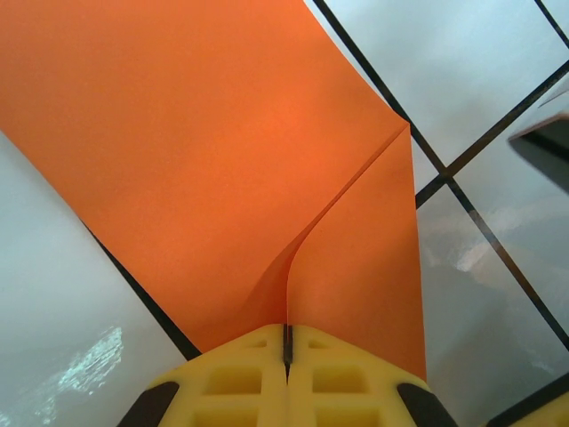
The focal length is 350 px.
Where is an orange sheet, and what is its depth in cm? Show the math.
Pixel: (208, 132)
Edge pixels: (54, 187), (412, 187)
Size in pixels = 412 - 54 = 358 px
True size ≈ 10.5 cm
Depth = focal length × true size / size in pixels = 350 × 10.5 / 358 = 10.3 cm
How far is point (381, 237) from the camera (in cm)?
11.1
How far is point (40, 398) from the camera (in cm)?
8.0
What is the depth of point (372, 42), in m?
0.125
